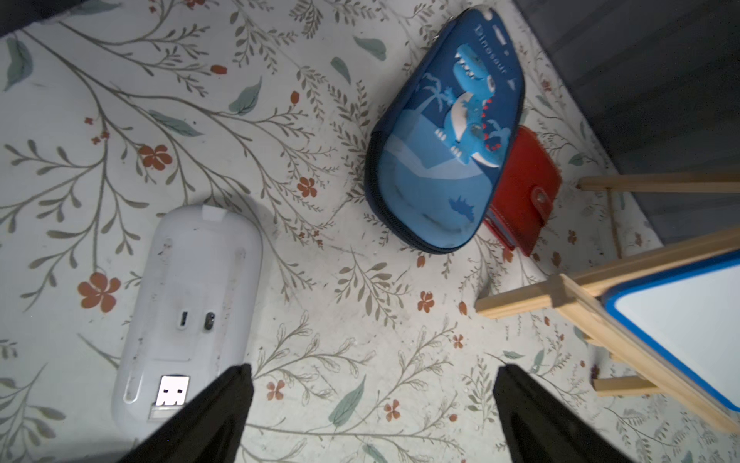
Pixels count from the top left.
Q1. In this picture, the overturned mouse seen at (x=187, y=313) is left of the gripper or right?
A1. Left.

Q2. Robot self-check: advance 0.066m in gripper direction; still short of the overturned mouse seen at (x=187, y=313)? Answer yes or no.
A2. No.

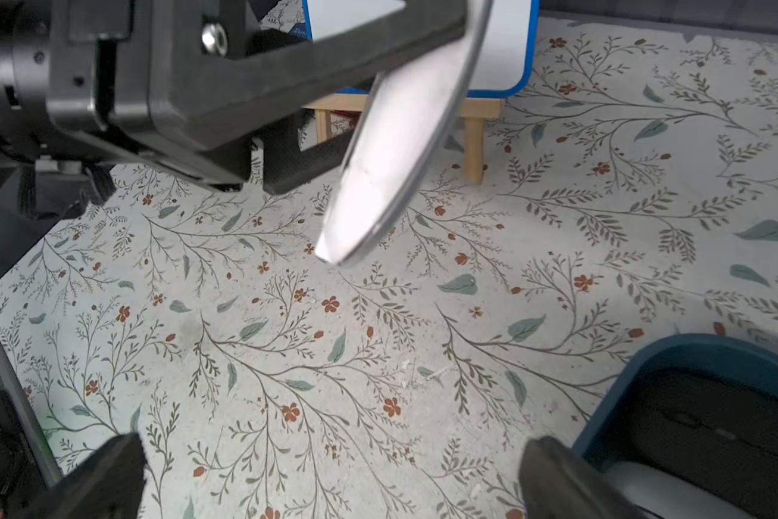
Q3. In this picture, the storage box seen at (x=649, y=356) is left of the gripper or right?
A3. Right.

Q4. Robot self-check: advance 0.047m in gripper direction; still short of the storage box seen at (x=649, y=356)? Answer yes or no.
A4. Yes.

